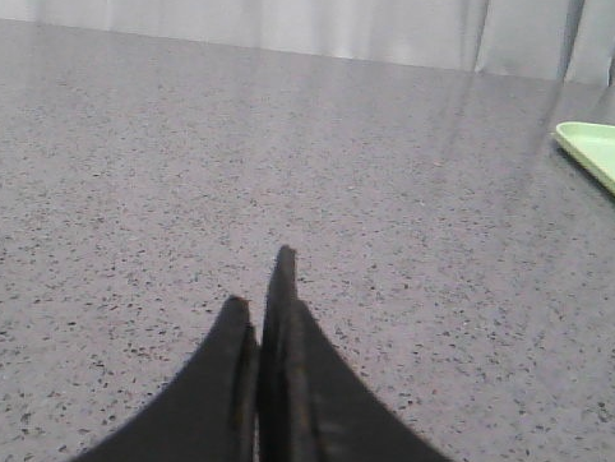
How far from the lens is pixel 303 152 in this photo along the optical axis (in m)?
0.439

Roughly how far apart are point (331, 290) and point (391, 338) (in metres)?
0.038

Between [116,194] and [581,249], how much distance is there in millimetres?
258

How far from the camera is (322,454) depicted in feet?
0.230

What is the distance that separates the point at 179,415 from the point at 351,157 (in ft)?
1.237

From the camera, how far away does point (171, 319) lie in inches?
9.89

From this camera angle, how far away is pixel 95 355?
0.227m

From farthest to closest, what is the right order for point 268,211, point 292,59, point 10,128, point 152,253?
point 292,59 → point 10,128 → point 268,211 → point 152,253

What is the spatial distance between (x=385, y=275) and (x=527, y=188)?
17.5cm

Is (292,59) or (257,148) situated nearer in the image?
(257,148)

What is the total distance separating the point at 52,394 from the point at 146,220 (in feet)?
0.426

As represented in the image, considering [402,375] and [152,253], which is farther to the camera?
[152,253]

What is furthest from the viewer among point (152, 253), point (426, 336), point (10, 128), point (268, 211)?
point (10, 128)

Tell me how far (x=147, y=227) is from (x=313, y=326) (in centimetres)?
22.5

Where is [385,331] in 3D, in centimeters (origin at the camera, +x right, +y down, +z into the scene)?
(3.2, 4.1, 26.4)

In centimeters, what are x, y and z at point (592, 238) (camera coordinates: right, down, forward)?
(16.3, 0.4, 37.1)

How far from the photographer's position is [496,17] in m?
0.723

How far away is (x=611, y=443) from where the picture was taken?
226 millimetres

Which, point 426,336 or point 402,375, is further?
point 426,336

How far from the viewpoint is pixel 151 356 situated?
0.230m

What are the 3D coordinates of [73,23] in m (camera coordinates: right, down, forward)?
(-0.276, -0.244, 0.717)

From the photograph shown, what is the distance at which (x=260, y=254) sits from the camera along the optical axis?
0.306 m

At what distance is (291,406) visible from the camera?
0.280 feet
